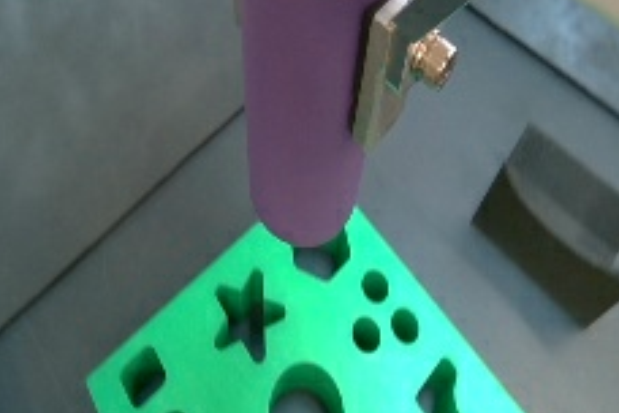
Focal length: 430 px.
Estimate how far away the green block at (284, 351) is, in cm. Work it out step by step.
Actual size ~ 26.2 cm
Opposite edges: (115, 351), (473, 351)
Size in pixels = 473 - 115 = 358 px
Depth = focal length * actual size / size in pixels = 430 * 26.2 / 358 = 31.5 cm
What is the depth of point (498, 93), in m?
0.516
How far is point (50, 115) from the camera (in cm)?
36.5
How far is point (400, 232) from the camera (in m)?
0.417
